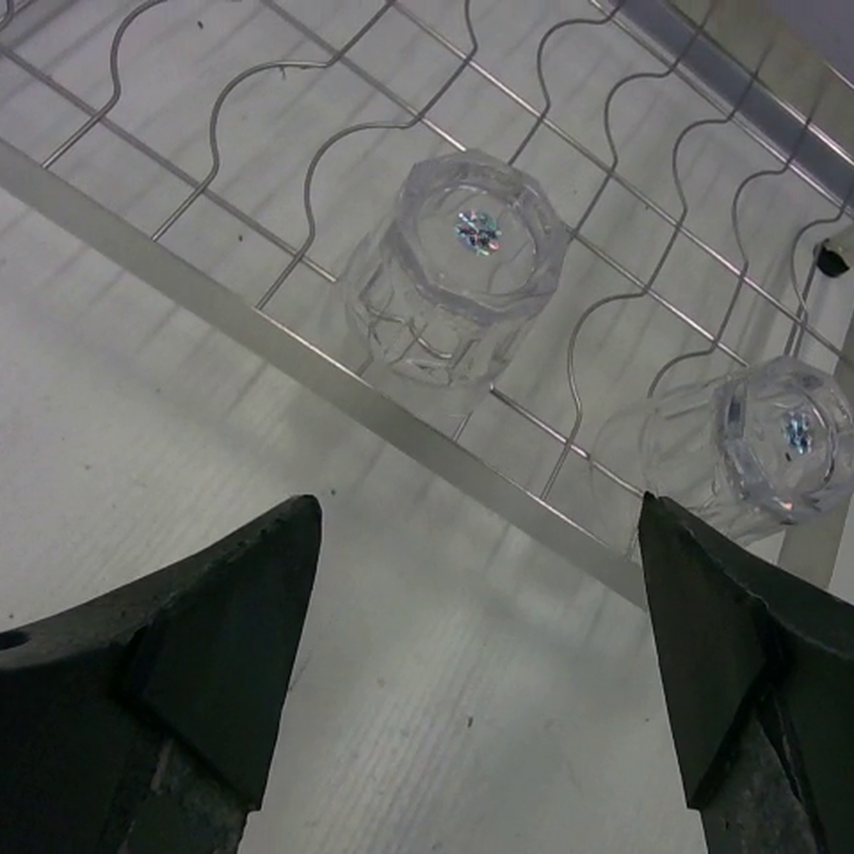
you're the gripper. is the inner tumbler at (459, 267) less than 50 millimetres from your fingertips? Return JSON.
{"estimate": false}
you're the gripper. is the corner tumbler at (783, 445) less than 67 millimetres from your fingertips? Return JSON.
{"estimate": false}
